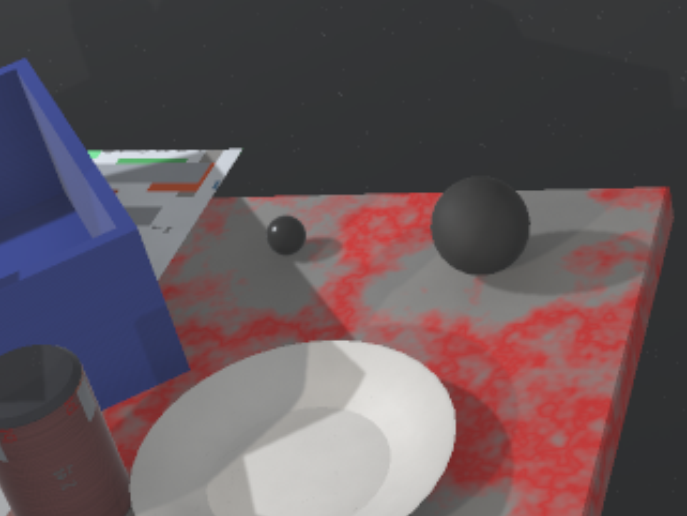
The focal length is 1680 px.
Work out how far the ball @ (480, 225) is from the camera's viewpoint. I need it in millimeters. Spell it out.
One thousand one hundred three millimetres.
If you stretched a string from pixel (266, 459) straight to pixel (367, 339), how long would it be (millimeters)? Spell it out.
One hundred twenty-four millimetres.
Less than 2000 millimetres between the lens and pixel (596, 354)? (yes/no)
Yes.
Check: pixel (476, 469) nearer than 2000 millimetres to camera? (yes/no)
Yes.
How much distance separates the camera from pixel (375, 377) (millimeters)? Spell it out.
One thousand sixty-three millimetres.
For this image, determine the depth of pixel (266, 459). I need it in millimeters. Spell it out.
One thousand forty millimetres.
